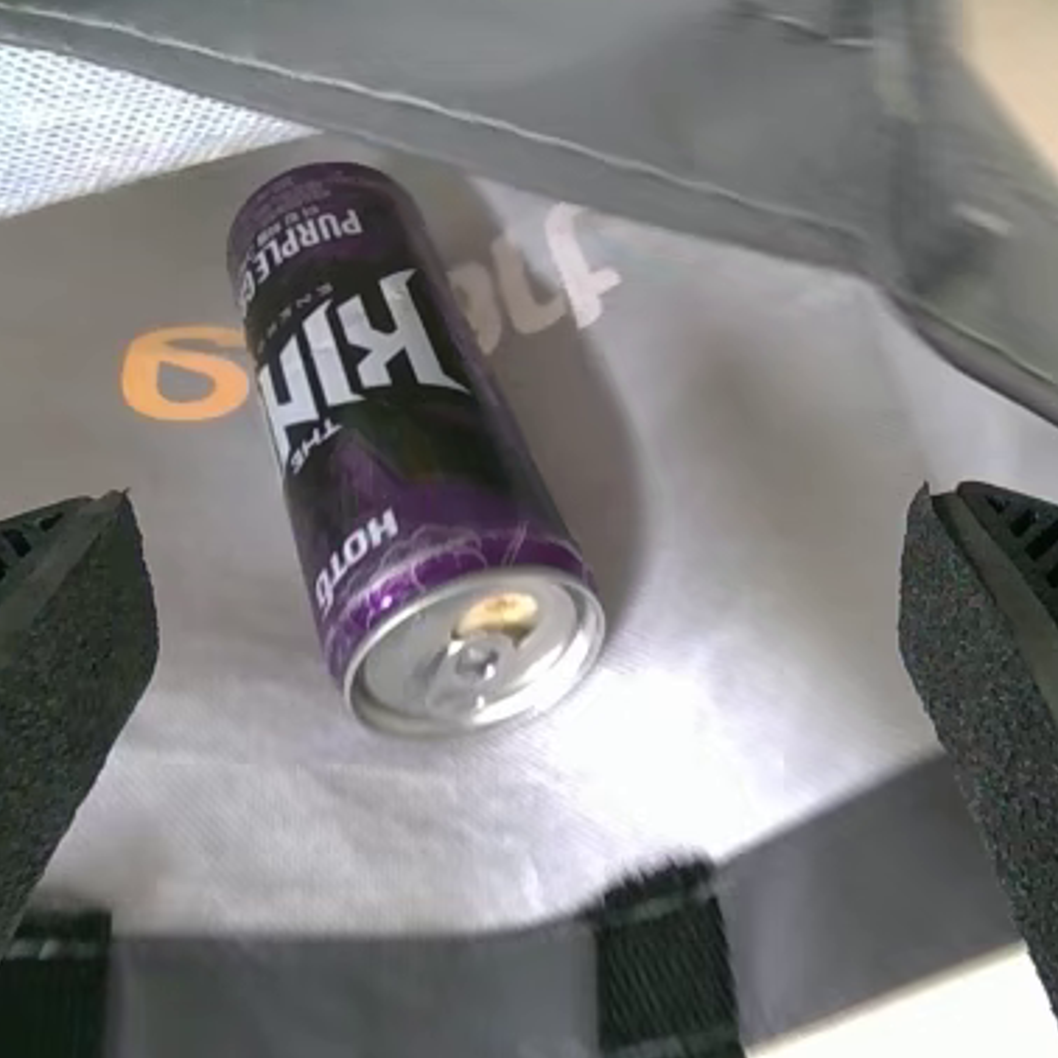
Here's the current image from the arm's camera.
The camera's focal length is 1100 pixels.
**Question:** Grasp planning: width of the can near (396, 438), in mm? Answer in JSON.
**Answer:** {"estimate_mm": 54}

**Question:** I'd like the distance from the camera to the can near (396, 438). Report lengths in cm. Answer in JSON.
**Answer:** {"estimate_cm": 24.1}

